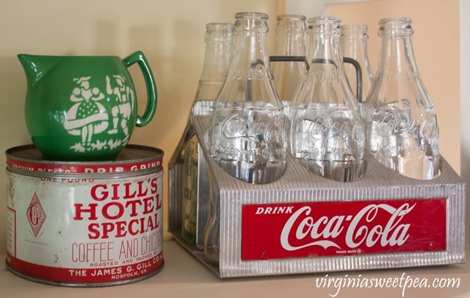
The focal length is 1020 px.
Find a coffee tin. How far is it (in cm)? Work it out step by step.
Pixel: (85, 217)
Edges: (7, 218), (161, 217)
Size in the image = sqrt((161 - 7)^2 + (218 - 217)^2) = 154 px
Physical size: about 12.1 cm
Distance from the camera = focal length * physical size / size in the image = 1020 * 12.1 / 154 = 80.1 cm
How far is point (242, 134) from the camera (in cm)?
83.6
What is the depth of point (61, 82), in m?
0.798
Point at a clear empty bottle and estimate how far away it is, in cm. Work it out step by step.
Pixel: (246, 121)
Edges: (217, 262), (259, 15)
Size in the image = sqrt((259 - 217)^2 + (262 - 15)^2) = 251 px
Physical size: about 20.6 cm
Distance from the camera = focal length * physical size / size in the image = 1020 * 20.6 / 251 = 83.7 cm
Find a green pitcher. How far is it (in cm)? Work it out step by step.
Pixel: (84, 104)
Edges: (25, 109), (156, 98)
Size in the image = sqrt((156 - 25)^2 + (109 - 98)^2) = 131 px
Physical size: about 10.3 cm
Distance from the camera = focal length * physical size / size in the image = 1020 * 10.3 / 131 = 80.2 cm
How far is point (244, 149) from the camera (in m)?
0.834
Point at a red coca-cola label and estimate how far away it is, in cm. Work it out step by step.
Pixel: (341, 228)
Edges: (241, 232), (444, 224)
Size in the image = sqrt((444 - 241)^2 + (232 - 224)^2) = 203 px
Physical size: about 16.6 cm
Distance from the camera = focal length * physical size / size in the image = 1020 * 16.6 / 203 = 83.4 cm
